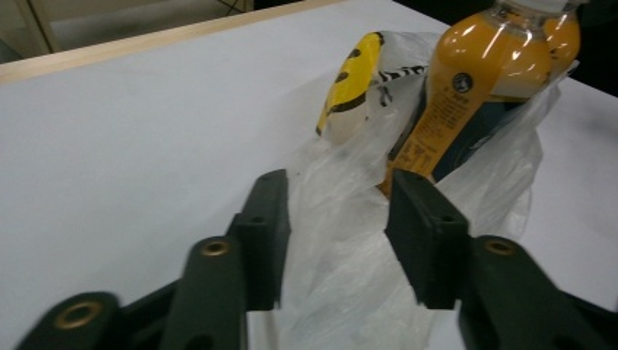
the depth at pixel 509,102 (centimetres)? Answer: Depth: 16.4 cm.
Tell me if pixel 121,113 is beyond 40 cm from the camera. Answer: No
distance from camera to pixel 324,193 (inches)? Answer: I'd say 9.3 in.
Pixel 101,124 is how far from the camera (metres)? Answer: Maybe 0.255 m.
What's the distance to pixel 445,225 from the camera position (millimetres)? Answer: Its depth is about 70 mm.
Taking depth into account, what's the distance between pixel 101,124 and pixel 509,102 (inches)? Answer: Around 11.3 in.
